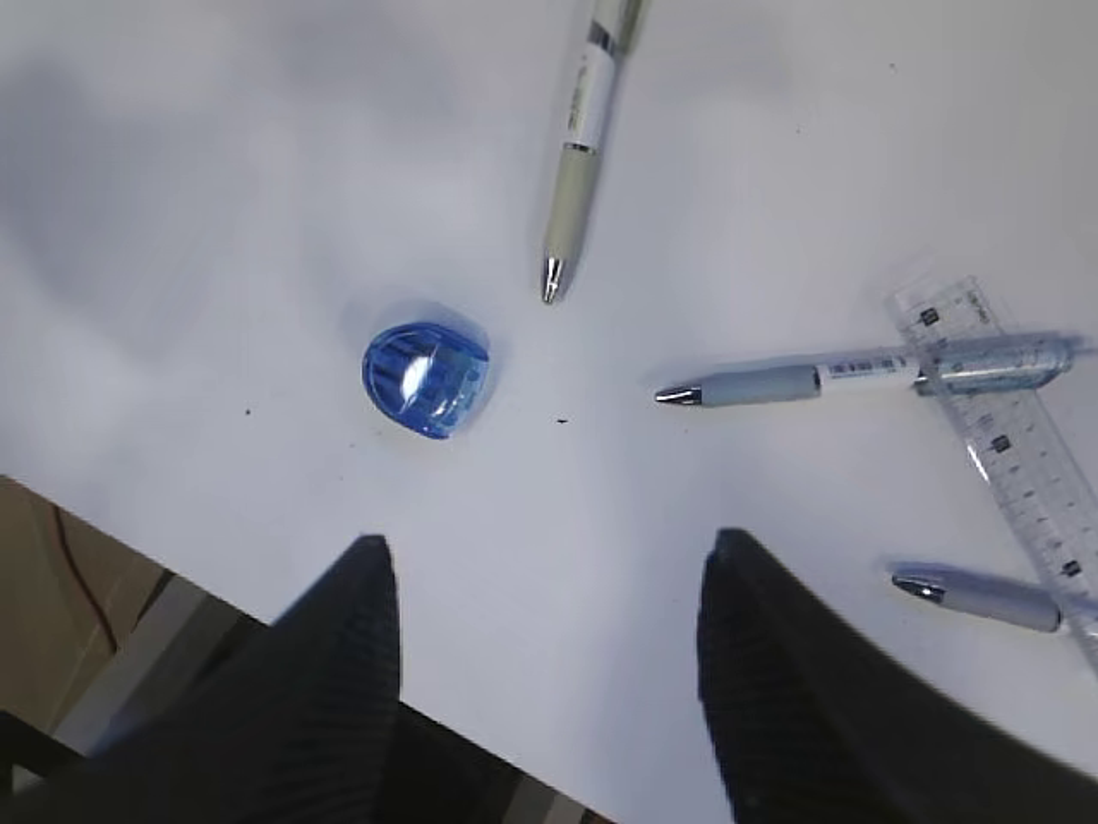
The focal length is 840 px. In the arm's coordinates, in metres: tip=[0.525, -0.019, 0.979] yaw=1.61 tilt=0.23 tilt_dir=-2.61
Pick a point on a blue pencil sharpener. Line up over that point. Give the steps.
Blue pencil sharpener: pixel (424, 376)
Going straight down, the gripper lands at: (592, 335)
Error right in the image ≈ -0.058 m
Error up in the image ≈ -0.012 m
Image right, in the arm's axes = (cos(yaw), sin(yaw)) = (cos(1.61), sin(1.61)) = (-0.039, 0.999)
Image up, in the arm's axes = (-sin(yaw), cos(yaw)) = (-0.999, -0.039)
Move = error right × image right + error up × image up = -0.058 × (-0.039, 0.999) + (-0.012) × (-0.999, -0.039) = (0.014, -0.057) m
Goal = tip + move = (0.525, -0.019) + (0.014, -0.057) = (0.539, -0.076) m
Distance to move = √(0.014² + (-0.057)²) = 0.059 m
Lined up to begin with (within 0.02 m)? 0.059 ≥ 0.02, so no
